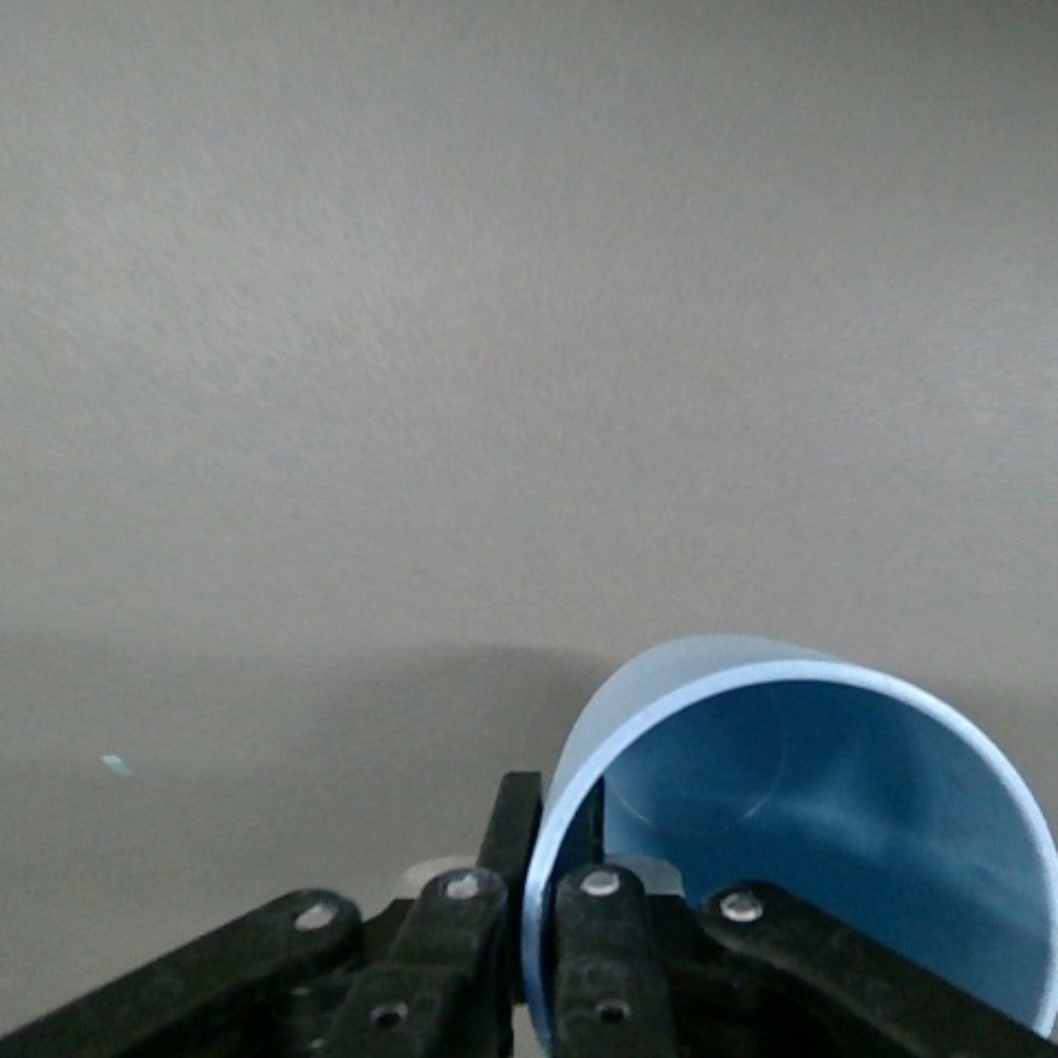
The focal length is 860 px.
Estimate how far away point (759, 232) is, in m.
0.271
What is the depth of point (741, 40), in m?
0.267
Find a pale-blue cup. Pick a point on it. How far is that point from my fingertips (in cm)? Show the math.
Where the fingertips would meet: at (555, 861), depth ≈ 16.4 cm
Pale-blue cup: at (757, 759), depth ≈ 23.5 cm
Forward = object depth − fingertip depth = 23.5 − 16.4 = 7.1 cm
Right of the fingertips ≈ 5.1 cm
Down from the fingertips ≈ -0.1 cm
Distance = √(forward² + right² + down²) = √(7.1² + 5.1² + (-0.1)²) = 8.7 cm
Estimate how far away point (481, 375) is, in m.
0.269
